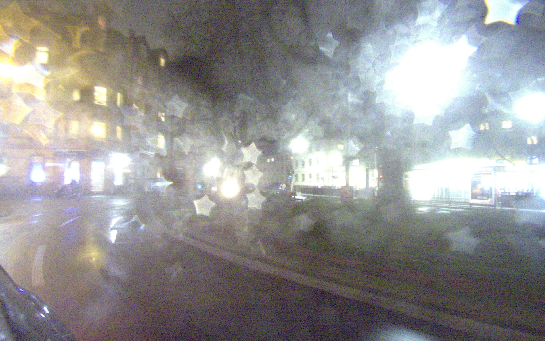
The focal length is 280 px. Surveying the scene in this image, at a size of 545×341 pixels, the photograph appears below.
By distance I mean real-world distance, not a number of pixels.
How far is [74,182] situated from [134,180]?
7.36 metres

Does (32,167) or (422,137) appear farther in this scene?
(422,137)

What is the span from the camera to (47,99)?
28.3 m

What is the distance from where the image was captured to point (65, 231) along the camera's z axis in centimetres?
821

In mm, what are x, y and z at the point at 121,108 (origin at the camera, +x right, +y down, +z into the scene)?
(-16501, -6631, 31793)

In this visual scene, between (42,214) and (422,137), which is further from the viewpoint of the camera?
(422,137)

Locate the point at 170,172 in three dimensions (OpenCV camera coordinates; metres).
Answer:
(-13.33, 0.40, 38.49)

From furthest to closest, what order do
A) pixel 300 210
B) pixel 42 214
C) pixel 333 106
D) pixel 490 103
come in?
pixel 490 103 > pixel 42 214 > pixel 333 106 > pixel 300 210

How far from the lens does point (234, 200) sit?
14.8 meters

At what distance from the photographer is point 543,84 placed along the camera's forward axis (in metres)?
5.76

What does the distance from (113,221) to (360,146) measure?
52.3 metres

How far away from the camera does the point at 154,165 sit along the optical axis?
36216 millimetres

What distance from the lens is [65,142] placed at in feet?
92.3

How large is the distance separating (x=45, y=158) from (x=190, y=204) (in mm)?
22411

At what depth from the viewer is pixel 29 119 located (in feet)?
92.0

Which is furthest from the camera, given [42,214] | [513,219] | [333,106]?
[42,214]

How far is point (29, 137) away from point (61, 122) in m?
3.35

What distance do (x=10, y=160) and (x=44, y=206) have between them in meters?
16.7

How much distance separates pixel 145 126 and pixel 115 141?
4.13 m

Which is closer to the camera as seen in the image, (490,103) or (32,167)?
(32,167)

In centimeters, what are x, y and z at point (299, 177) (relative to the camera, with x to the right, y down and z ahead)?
(703, 169, 6355)

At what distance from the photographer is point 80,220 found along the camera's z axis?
10240mm

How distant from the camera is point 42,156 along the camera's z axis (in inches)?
1109
